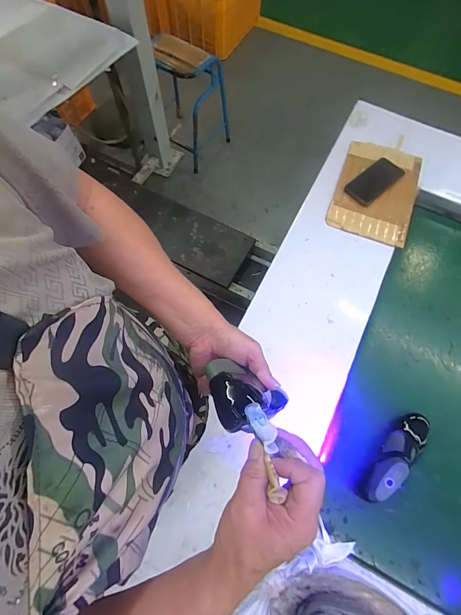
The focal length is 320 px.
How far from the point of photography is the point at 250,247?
4.375 feet

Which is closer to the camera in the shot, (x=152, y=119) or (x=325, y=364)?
(x=325, y=364)

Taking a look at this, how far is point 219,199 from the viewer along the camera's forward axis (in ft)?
6.051

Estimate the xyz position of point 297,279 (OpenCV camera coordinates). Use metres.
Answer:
(0.154, -0.063, 0.731)

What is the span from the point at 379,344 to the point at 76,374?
687mm

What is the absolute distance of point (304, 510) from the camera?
0.267m

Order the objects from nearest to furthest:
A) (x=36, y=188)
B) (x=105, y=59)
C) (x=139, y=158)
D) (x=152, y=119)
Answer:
(x=36, y=188) → (x=105, y=59) → (x=152, y=119) → (x=139, y=158)

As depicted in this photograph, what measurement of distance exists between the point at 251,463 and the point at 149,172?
193.1 centimetres

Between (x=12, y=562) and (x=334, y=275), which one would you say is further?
(x=334, y=275)

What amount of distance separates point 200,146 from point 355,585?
2.185 meters

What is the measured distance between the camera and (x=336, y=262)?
0.754 metres

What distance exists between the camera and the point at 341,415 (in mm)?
672

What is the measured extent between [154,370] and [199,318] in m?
0.127

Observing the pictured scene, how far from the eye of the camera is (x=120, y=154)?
2.037m

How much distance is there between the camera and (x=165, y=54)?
1616 millimetres

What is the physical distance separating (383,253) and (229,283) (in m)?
0.630

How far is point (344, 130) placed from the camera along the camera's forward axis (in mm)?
934

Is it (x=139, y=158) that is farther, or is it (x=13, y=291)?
(x=139, y=158)

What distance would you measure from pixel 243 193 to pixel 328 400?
1641 millimetres

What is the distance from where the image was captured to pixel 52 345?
19.3 cm

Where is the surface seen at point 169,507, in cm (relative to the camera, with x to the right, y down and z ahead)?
(-10.7, 35.1, 55.9)

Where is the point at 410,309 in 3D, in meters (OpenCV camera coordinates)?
(0.435, 0.005, 0.770)

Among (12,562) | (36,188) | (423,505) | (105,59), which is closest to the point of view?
(12,562)
